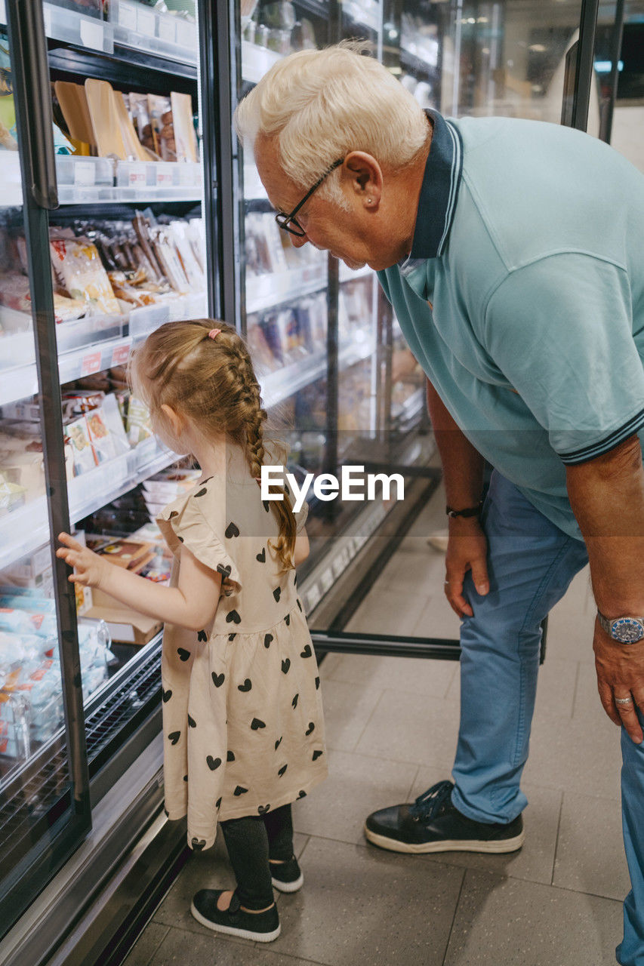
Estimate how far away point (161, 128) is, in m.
2.145
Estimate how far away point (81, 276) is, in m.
1.953
